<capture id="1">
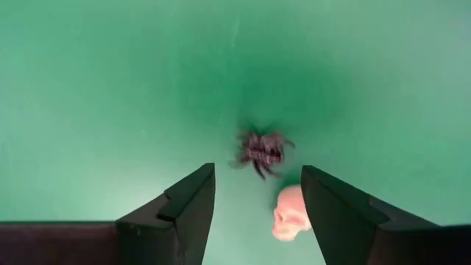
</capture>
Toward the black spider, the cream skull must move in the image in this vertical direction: up.
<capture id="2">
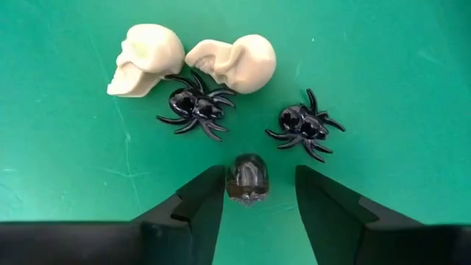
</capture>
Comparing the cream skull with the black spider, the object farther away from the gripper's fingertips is the cream skull.
